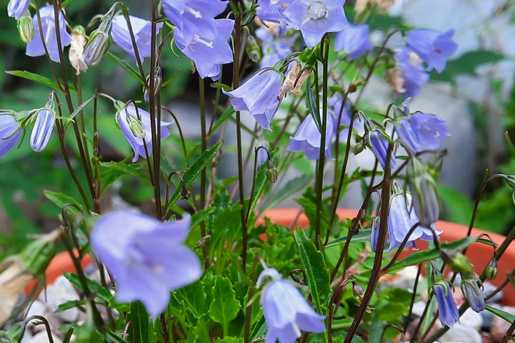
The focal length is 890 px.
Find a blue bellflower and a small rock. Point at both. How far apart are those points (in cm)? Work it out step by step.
Blue bellflower: pixel (145, 257), depth: about 21.1 cm
Small rock: pixel (463, 336), depth: about 38.8 cm
Difference in the image plane: about 13.1 cm
Depth difference = 38.8 - 21.1 = 17.7 cm
Distance = sqrt(difference in the image plane^2 + depth difference^2) = sqrt(13.1^2 + 17.7^2) = 22.0 cm
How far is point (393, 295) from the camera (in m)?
0.35
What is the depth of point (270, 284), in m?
0.24
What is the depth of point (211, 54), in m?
0.28
